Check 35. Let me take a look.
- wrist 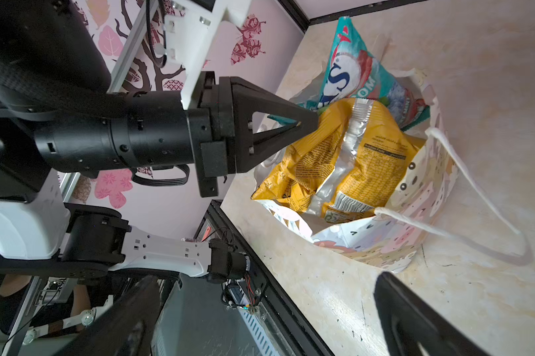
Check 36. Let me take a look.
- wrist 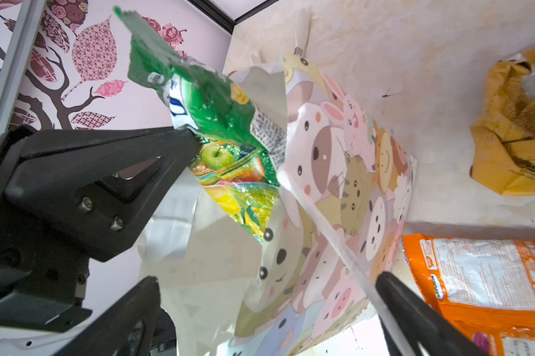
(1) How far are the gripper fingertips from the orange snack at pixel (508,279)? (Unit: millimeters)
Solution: Distance from the fingertips to the orange snack at pixel (508,279): 242 mm.
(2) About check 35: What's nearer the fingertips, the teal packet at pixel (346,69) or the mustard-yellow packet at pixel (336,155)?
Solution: Of the teal packet at pixel (346,69) and the mustard-yellow packet at pixel (336,155), the one the claw is nearest to is the mustard-yellow packet.
